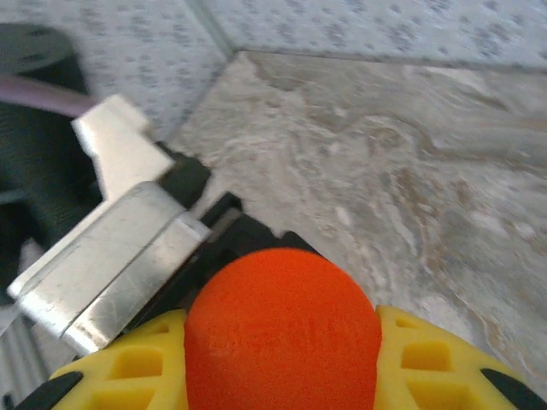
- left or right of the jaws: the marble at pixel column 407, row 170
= right
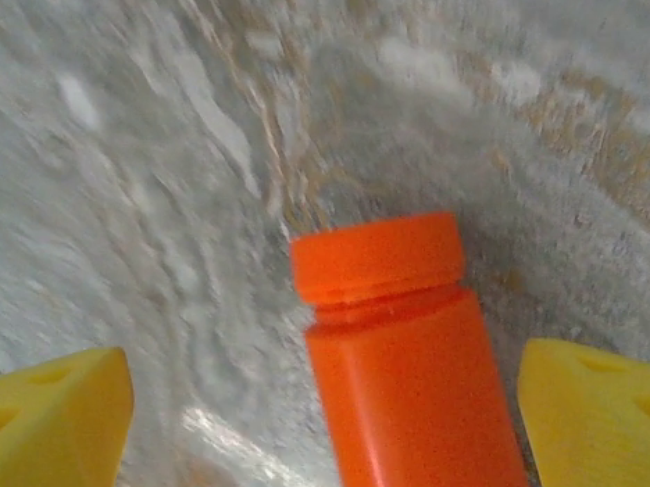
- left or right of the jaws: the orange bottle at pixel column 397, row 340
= right
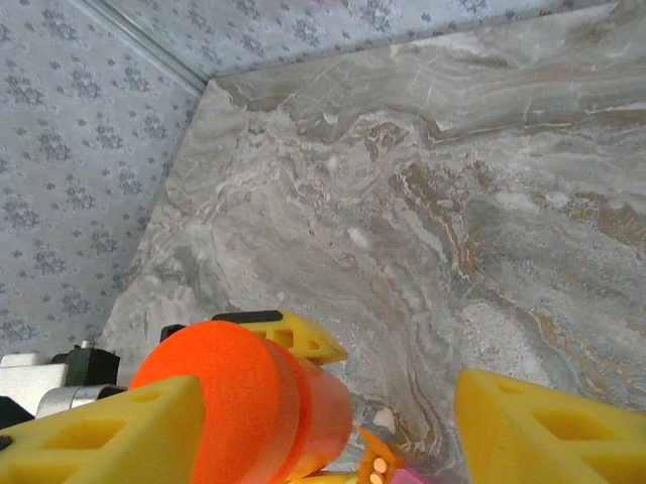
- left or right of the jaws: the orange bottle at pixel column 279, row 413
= left
